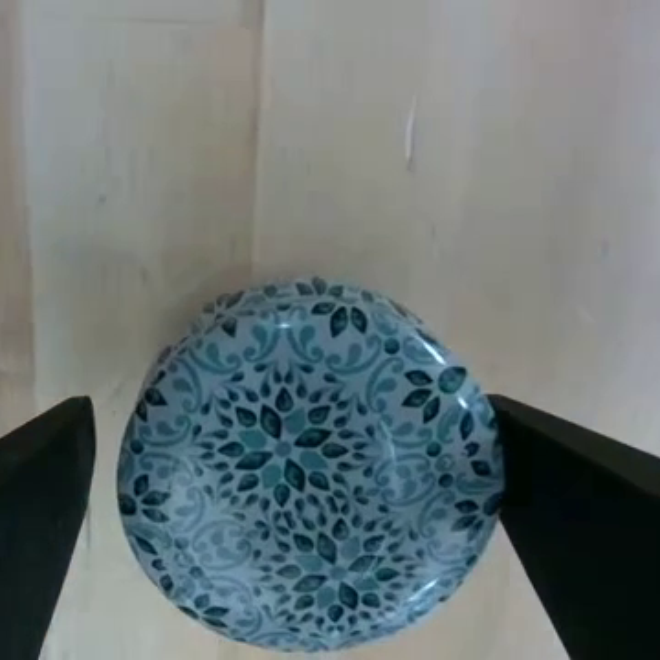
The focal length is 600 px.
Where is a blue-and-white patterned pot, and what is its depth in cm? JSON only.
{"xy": [312, 451], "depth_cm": 8.7}
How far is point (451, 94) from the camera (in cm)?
11.2
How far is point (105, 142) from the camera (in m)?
0.114
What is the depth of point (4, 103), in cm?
11.3
